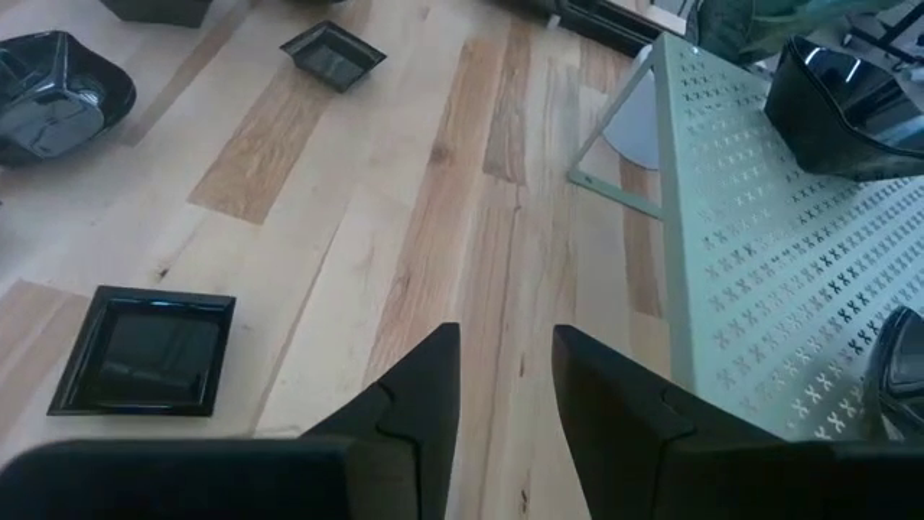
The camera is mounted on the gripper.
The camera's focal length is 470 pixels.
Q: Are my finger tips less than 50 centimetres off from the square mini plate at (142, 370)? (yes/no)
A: Yes
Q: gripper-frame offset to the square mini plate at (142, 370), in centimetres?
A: left by 16.2, down by 6.9 and forward by 9.2
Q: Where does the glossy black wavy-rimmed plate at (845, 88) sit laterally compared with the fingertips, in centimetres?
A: right by 23.0
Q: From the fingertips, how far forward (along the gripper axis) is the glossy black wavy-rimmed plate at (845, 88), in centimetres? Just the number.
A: 21.8
